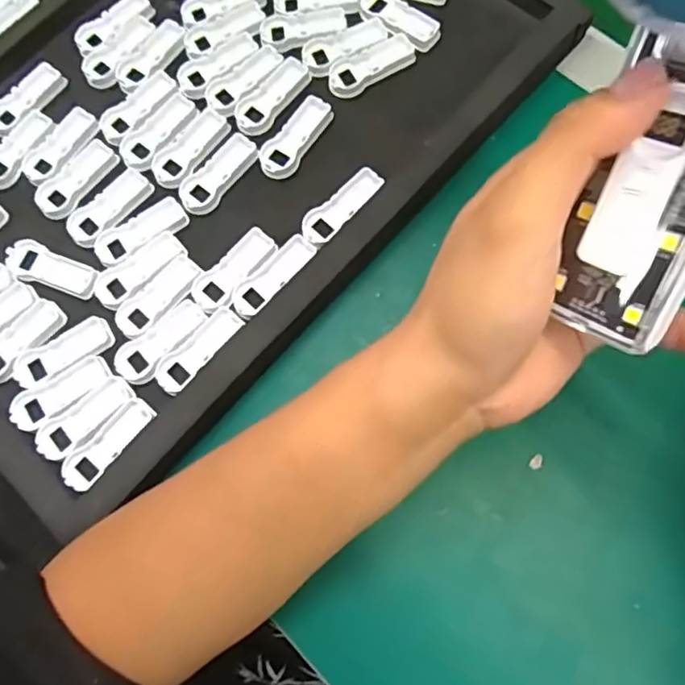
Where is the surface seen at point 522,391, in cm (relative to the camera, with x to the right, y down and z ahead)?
(6.9, 1.9, 23.2)

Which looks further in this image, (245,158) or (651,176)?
(245,158)

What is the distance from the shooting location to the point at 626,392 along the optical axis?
332mm

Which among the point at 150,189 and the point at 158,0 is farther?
the point at 158,0

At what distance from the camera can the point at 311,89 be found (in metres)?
0.381

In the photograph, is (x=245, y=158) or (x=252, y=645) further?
(x=252, y=645)

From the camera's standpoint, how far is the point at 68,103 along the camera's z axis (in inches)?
15.31

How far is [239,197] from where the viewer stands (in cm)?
36.9

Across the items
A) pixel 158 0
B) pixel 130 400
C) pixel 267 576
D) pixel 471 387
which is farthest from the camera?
pixel 158 0

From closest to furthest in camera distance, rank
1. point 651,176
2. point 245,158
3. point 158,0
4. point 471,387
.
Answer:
point 651,176 → point 471,387 → point 245,158 → point 158,0

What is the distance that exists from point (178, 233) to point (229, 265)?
0.134 ft

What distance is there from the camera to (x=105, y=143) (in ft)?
1.235

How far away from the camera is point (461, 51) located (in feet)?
1.252

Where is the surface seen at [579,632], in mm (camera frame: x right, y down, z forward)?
(118, 144, 303)

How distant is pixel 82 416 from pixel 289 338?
0.121 m

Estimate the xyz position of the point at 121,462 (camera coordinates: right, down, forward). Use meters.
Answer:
(-0.116, 0.063, 0.321)

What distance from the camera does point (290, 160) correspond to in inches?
14.53

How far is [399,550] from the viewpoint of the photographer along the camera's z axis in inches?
12.70

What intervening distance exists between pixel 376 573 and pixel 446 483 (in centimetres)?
6.1

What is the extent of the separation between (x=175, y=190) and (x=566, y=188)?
0.255 meters

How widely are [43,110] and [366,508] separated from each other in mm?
326

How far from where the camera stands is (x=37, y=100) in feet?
1.286

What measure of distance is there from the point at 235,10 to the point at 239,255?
0.565 feet
